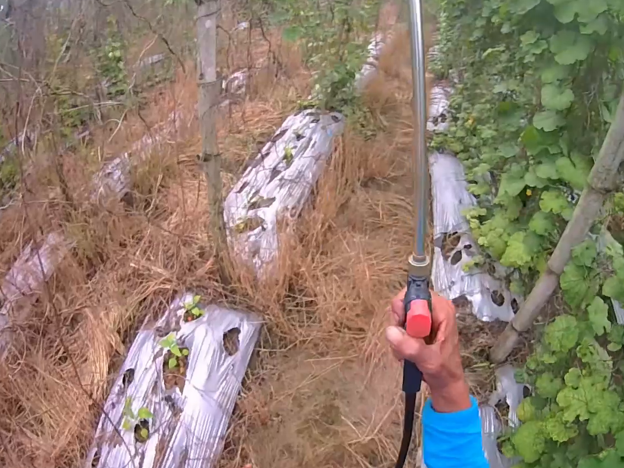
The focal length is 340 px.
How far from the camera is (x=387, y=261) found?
2.08 m

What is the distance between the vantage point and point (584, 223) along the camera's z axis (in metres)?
0.94

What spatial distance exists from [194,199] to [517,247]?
2.03 meters

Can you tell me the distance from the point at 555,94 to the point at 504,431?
4.959ft

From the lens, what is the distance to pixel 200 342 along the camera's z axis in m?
1.43

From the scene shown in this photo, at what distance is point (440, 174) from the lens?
2700mm

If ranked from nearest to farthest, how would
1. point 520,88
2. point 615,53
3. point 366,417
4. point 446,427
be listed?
point 446,427 → point 615,53 → point 366,417 → point 520,88

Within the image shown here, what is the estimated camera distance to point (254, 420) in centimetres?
130.5

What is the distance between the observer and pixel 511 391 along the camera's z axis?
4.221ft

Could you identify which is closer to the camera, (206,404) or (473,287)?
(206,404)

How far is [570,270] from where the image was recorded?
39.45 inches

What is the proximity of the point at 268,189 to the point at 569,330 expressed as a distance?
6.711ft

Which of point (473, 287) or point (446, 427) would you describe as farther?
point (473, 287)

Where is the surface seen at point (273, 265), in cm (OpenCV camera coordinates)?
(-20.5, 16.2, 177.9)

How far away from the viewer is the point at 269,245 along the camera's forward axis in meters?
1.92

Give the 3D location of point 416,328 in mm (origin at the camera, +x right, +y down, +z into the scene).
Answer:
(90, 82, 277)

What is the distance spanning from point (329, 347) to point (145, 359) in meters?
0.91

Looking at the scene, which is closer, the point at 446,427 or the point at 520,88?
the point at 446,427

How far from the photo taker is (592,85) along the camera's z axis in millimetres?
940

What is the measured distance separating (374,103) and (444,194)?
1649mm

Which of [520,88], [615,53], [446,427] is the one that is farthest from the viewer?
[520,88]

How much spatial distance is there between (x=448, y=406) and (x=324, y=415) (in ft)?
3.94

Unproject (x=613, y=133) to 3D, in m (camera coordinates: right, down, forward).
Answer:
(0.993, -0.369, 0.763)
